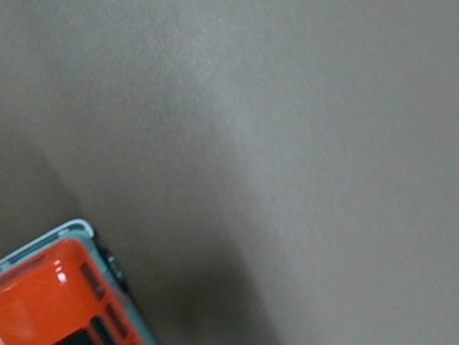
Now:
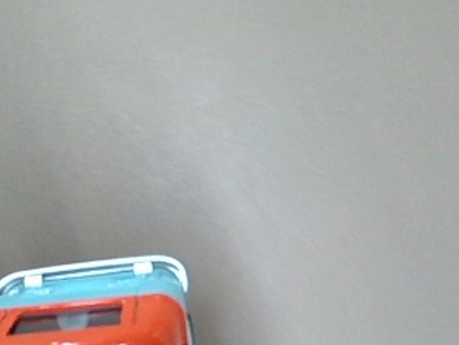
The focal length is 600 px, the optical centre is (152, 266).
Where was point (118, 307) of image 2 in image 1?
moved
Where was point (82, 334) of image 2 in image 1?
moved
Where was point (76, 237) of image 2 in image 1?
out of view
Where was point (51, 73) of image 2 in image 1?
out of view
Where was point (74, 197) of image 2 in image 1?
out of view
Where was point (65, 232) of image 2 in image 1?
out of view
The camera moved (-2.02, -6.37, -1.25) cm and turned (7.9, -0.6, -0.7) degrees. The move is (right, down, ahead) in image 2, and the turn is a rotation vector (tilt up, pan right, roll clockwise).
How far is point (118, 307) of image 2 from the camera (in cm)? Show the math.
Match in image 1: it moved, so can't triangulate
Estimated depth ≈ 13.2 cm
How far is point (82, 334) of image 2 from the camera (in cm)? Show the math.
Match in image 1: it moved, so can't triangulate
Estimated depth ≈ 12.2 cm
